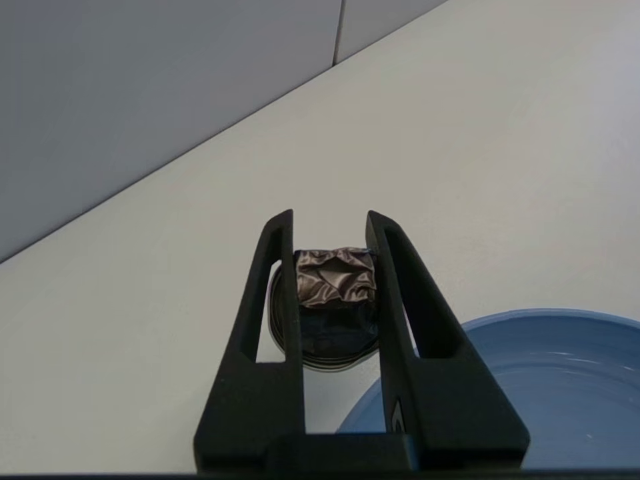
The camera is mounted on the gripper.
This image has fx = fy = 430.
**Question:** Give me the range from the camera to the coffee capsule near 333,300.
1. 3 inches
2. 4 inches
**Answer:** 2

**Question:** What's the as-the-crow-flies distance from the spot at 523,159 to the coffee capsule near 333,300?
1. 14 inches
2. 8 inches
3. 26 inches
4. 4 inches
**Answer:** 2

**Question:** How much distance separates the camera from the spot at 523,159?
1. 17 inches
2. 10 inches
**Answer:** 2

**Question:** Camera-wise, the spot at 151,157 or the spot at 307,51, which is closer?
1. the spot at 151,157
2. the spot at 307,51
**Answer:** 1

